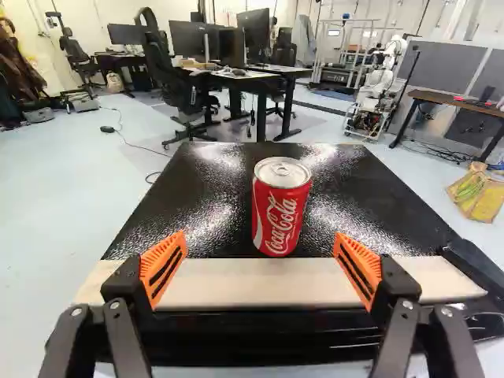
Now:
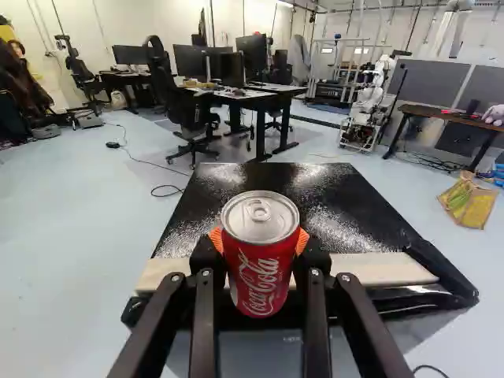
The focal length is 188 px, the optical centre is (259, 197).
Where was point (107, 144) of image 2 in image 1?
[101, 128]
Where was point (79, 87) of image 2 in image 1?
[73, 69]
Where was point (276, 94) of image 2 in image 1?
[278, 75]
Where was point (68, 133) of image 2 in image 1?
[62, 117]
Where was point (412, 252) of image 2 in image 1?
[451, 256]
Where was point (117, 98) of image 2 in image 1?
[113, 81]
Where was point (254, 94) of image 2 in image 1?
[255, 75]
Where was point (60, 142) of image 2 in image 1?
[53, 126]
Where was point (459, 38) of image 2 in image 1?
[475, 20]
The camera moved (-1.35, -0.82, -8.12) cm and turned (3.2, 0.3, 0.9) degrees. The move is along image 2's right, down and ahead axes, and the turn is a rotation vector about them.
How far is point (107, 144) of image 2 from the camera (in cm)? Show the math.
In image 1: (101, 128)
Lens distortion: small
Without the rotation = (101, 128) rotated by (-3.2, -0.3, -0.9) degrees = (101, 142)
Parallax in x = 101 - 107 = -6 px, too small to triangulate
Depth by eye ≈ 262.6 cm
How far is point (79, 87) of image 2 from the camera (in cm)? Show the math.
In image 1: (73, 69)
Lens distortion: too large to triangulate
Depth by eye ≈ 426.6 cm
